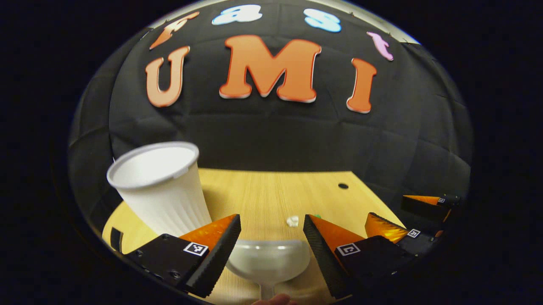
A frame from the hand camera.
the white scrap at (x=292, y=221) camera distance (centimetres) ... 32.9
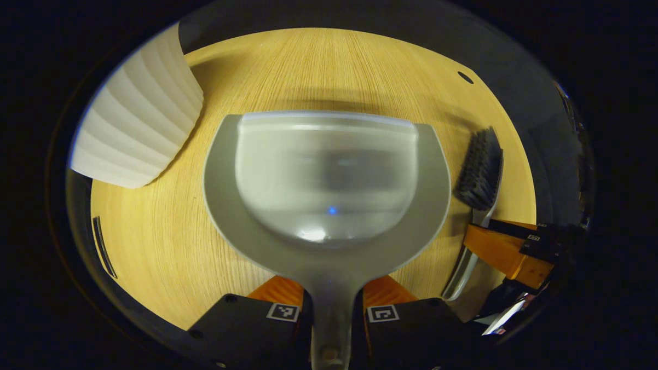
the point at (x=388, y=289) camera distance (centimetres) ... 8.6
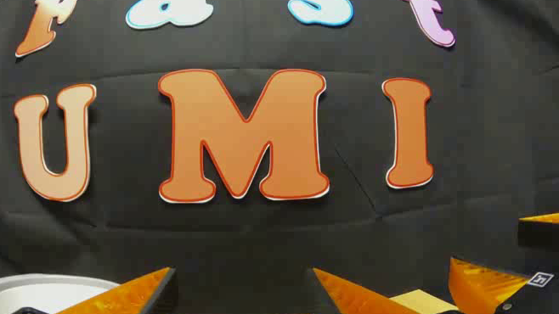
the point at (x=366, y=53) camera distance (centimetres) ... 61.2
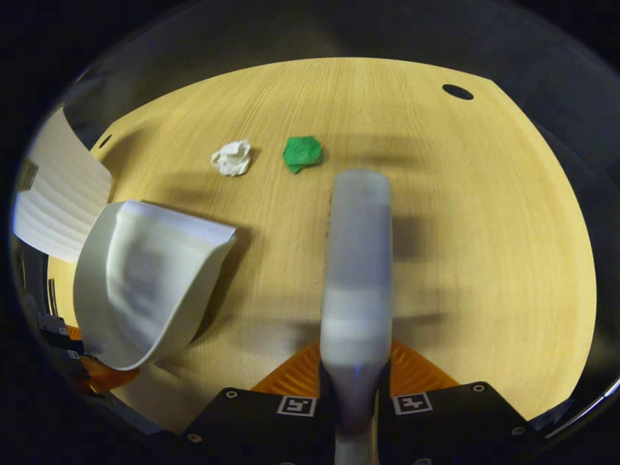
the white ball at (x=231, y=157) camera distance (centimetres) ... 21.9
